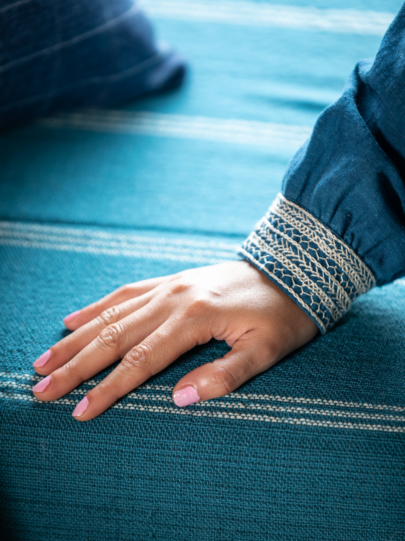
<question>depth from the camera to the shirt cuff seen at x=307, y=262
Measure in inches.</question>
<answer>14.2</answer>
